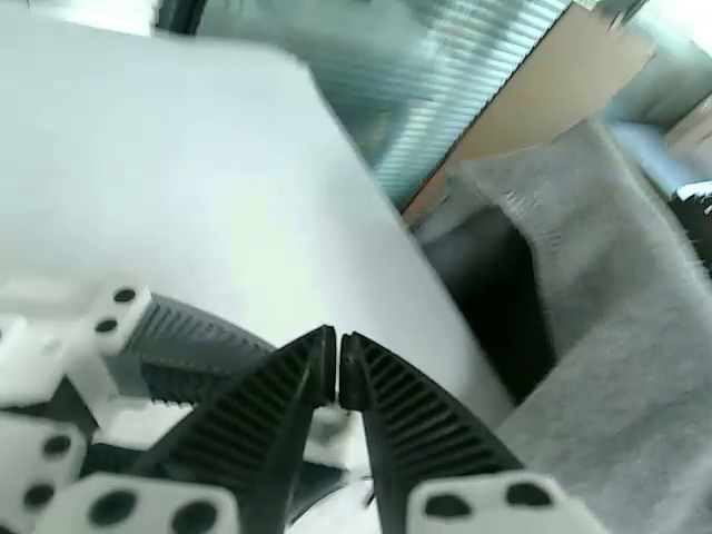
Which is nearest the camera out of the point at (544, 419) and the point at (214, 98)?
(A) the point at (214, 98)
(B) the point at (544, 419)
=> (B)
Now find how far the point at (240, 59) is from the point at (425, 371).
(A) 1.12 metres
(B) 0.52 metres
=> (B)
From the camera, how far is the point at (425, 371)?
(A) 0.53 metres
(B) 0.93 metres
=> (A)
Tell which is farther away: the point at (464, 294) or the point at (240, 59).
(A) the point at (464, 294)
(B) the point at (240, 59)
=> (B)
